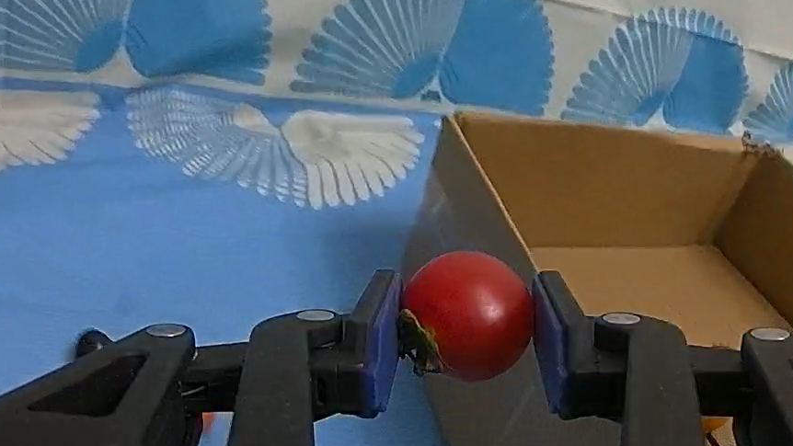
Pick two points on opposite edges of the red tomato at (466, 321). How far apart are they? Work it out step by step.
Real size ≈ 2.8 cm
Edge pixels: (466, 251), (466, 380)
Apparent size = 380 − 251 = 129 px
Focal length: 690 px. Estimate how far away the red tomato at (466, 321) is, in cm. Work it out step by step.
Distance = focal length × real size ÷ apparent size = 690 × 2.8 ÷ 129 = 15.0 cm
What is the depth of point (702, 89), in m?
0.812
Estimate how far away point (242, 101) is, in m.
0.584
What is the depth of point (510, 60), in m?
0.691
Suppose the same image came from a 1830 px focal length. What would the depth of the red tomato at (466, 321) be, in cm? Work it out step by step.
Distance = focal length × real size ÷ apparent size = 1830 × 2.8 ÷ 129 = 39.7 cm
